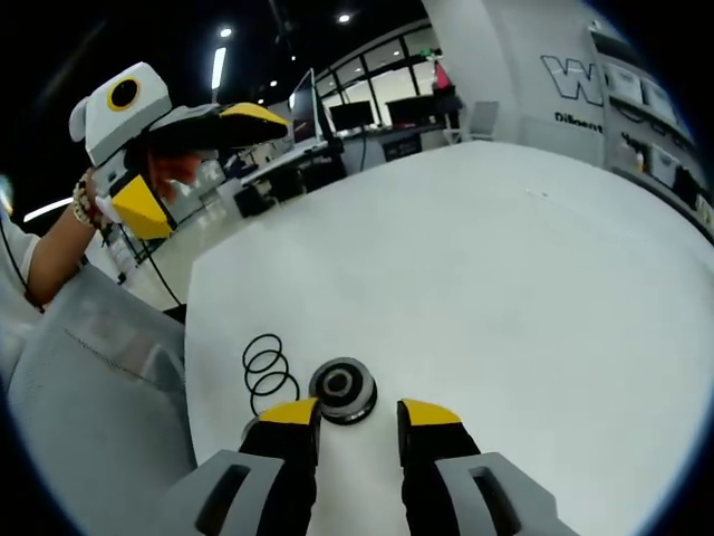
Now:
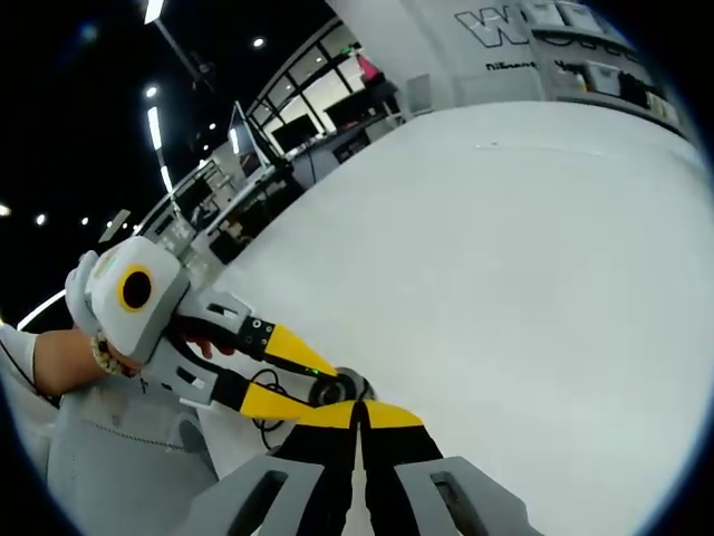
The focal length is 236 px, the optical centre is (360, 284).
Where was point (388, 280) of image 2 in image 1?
[409, 288]
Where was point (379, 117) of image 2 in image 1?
[437, 127]
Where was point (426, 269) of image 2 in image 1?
[448, 289]
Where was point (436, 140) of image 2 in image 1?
[488, 169]
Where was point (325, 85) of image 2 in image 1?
[394, 79]
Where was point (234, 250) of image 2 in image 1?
[258, 208]
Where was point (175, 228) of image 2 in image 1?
[206, 168]
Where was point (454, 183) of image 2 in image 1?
[495, 218]
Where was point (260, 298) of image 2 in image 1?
[273, 263]
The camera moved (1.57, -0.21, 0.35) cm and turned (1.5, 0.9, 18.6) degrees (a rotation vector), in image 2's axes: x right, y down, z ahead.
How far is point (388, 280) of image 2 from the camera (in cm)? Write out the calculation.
Same point in image 1: (409, 288)
Lens distortion: small
Corrected for the turn = (409, 288) rotated by (-1.5, -0.9, -18.6) degrees = (405, 279)
Shift in x = 405 - 388 = 17 px
Pixels from centre = 405 - 360 = 45 px
Depth = (focal length * move right - pixels from centre * move ahead) / shift = (236 * 1.57 - 45 * 0.35) / 17 = (370.52 - 15.75) / 17 = 354.77 / 17 = 20.9 cm
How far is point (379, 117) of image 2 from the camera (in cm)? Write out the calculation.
Same point in image 1: (437, 127)
Lens distortion: too large to triangulate
Estimated depth ≈ 191.6 cm
